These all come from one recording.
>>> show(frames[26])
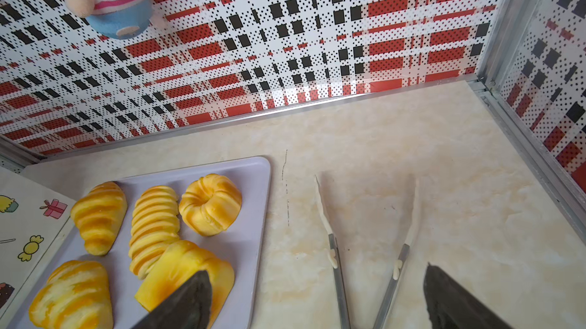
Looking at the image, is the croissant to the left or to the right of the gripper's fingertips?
left

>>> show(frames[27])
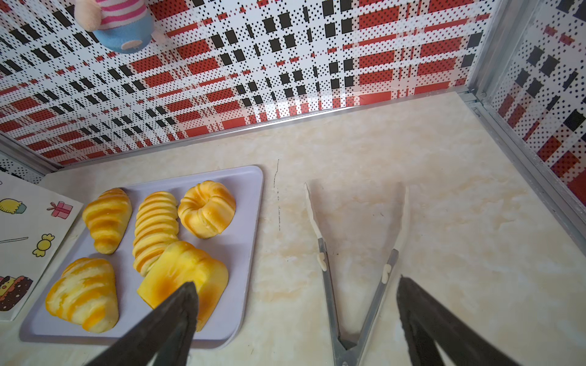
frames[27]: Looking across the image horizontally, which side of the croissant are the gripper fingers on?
right

